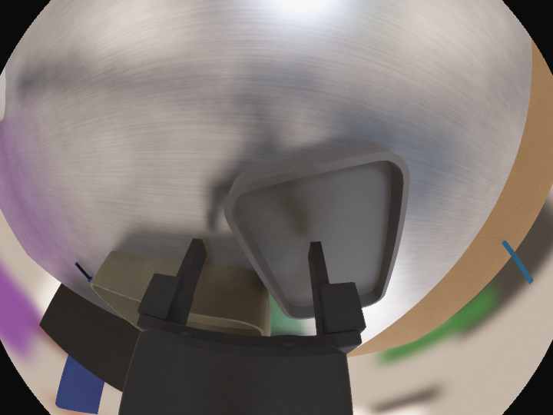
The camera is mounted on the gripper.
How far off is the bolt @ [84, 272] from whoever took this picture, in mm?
175
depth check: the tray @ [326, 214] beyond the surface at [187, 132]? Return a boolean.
True
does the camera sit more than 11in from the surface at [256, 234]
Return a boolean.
False
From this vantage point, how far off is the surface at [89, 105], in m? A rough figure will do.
0.06
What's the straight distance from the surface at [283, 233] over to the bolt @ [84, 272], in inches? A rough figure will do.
13
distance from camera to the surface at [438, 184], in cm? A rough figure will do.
9
